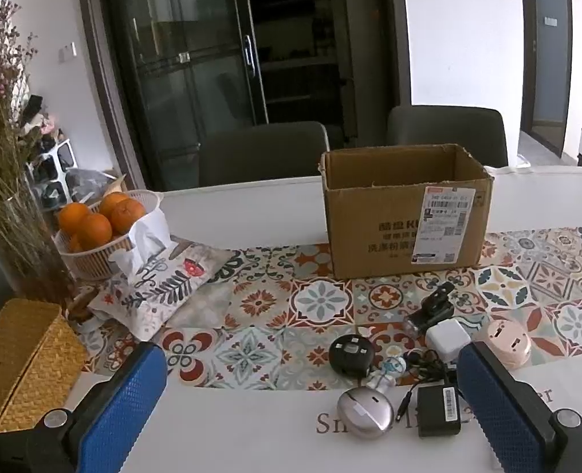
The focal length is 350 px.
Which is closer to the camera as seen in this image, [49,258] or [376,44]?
[49,258]

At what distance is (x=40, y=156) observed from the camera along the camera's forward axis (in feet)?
5.08

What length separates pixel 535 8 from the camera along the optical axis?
8.020ft

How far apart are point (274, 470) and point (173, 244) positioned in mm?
380

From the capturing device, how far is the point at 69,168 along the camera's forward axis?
1739 millimetres

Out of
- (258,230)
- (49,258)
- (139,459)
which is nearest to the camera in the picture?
(139,459)

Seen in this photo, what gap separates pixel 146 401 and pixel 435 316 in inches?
15.40

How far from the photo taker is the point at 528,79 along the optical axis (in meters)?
2.83

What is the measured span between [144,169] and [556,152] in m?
3.46

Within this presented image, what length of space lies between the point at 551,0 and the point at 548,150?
1.71 meters

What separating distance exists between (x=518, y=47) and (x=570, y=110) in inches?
63.36

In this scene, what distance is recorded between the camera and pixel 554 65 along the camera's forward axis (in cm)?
264.2

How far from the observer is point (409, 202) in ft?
1.45

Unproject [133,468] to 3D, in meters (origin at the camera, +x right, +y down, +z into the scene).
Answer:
(-0.185, 0.261, 0.308)

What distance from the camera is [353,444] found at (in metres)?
0.31

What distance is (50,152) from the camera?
61.67 inches

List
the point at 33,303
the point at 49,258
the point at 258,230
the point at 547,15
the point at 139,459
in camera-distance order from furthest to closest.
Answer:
the point at 547,15, the point at 258,230, the point at 49,258, the point at 33,303, the point at 139,459

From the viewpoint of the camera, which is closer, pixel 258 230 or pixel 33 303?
pixel 33 303

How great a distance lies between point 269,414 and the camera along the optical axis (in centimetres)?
35.7

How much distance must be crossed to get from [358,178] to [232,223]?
11.20 inches

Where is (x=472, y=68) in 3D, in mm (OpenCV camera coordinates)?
(841, -800, 1361)

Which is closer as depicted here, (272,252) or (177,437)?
(177,437)

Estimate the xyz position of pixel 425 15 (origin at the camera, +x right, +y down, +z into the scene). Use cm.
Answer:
(57.8, -98.8, 125.9)
